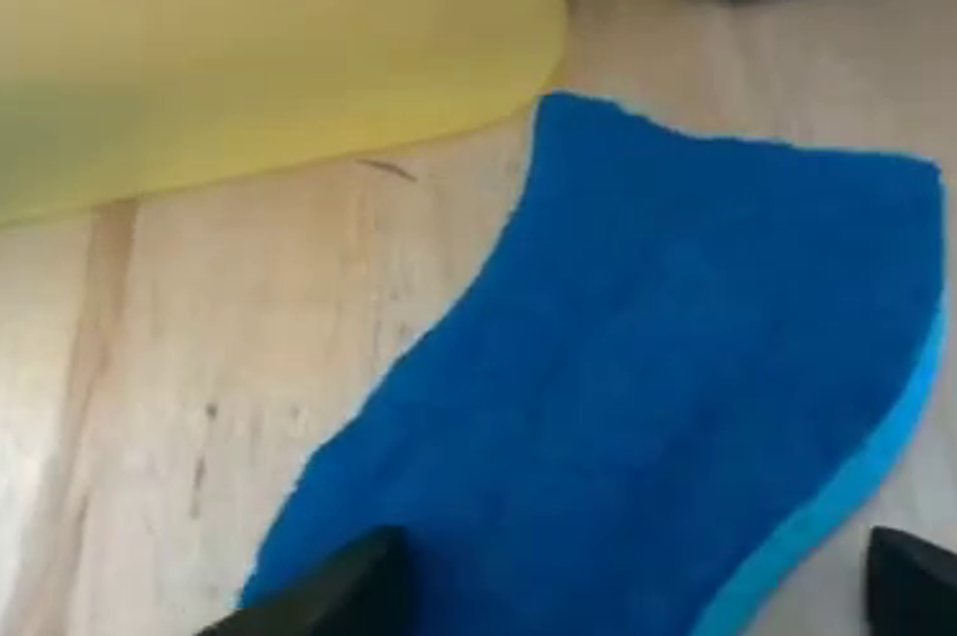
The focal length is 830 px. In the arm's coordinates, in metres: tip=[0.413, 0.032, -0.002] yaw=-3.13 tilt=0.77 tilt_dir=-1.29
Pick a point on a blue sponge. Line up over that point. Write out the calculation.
Blue sponge: pixel (604, 439)
Spot straight below the gripper: (636, 559)
Gap right in the image ≈ -0.001 m
Gap up in the image ≈ 0.011 m
Image right, in the arm's axes = (cos(yaw), sin(yaw)) = (cos(-3.13), sin(-3.13)) = (-1.000, -0.012)
Image up, in the arm's axes = (-sin(yaw), cos(yaw)) = (0.012, -1.000)
Move = gap right × image right + gap up × image up = -0.001 × (-1.000, -0.012) + 0.011 × (0.012, -1.000) = (0.001, -0.011) m
Goal = tip + move = (0.413, 0.032) + (0.001, -0.011) = (0.414, 0.021) m
Length of the move = √(0.001² + (-0.011)²) = 0.011 m
Lined up before moving (within 0.02 m)? 0.011 < 0.02, so yes
